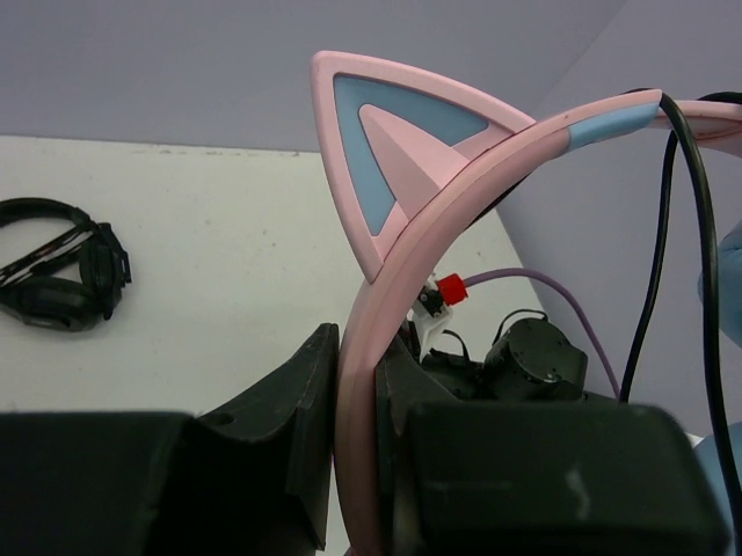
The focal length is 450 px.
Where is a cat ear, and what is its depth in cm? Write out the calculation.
Position in the image: (400, 127)
Edge pixels: (313, 61), (440, 190)
Span in the image = sqrt((440 - 313)^2 + (190 - 61)^2) = 181 px
Actual span ≈ 4.1 cm
Depth = focal length * actual span / span in the image = 450 * 4.1 / 181 = 10.2 cm
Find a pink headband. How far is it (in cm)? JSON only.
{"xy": [421, 150], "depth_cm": 10.5}
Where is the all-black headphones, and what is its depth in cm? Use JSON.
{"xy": [44, 300], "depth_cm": 51.3}
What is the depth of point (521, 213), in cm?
104.9
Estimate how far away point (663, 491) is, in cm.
3.0
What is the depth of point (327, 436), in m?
0.110
